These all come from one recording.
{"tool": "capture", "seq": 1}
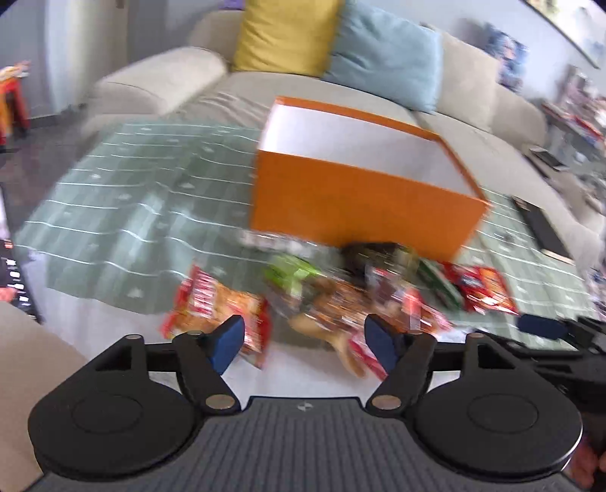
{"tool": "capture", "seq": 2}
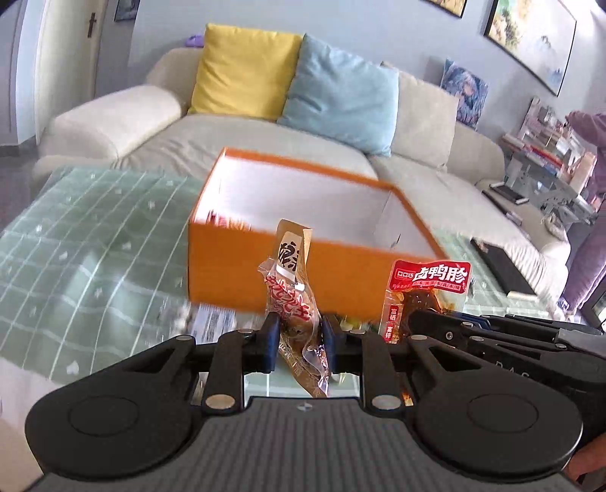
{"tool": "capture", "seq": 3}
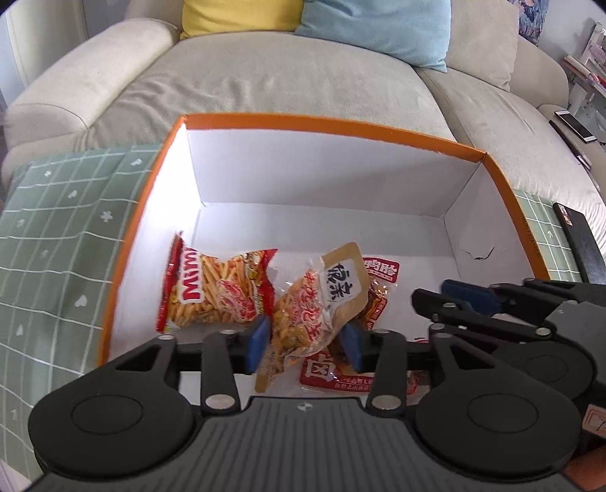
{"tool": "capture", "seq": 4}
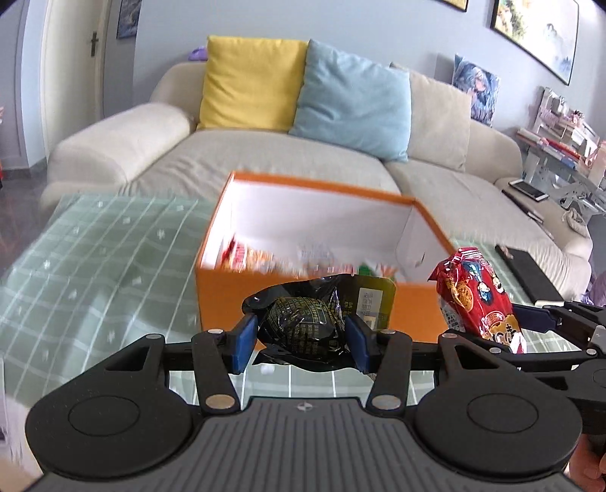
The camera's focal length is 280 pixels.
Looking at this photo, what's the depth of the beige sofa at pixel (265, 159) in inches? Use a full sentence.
The image puts the beige sofa at pixel (265, 159) at a depth of 28.6 in.
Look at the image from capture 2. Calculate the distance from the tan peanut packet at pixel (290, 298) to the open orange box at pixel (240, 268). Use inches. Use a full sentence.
The Euclidean distance from the tan peanut packet at pixel (290, 298) to the open orange box at pixel (240, 268) measures 5.8 in.
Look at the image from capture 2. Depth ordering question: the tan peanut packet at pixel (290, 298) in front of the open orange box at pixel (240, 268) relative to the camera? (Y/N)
Y.
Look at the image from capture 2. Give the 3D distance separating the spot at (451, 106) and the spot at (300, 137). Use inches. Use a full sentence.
Taking depth into account, the spot at (451, 106) and the spot at (300, 137) are 31.1 in apart.
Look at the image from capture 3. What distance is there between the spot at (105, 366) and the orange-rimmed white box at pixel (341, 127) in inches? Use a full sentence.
Measured point to point, the spot at (105, 366) and the orange-rimmed white box at pixel (341, 127) are 8.8 in apart.
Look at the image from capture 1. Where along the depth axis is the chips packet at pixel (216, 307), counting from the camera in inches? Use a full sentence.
The chips packet at pixel (216, 307) sits 8.6 in from the camera.
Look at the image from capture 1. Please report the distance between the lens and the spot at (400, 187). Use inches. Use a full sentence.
The spot at (400, 187) has a depth from the camera of 11.3 in.
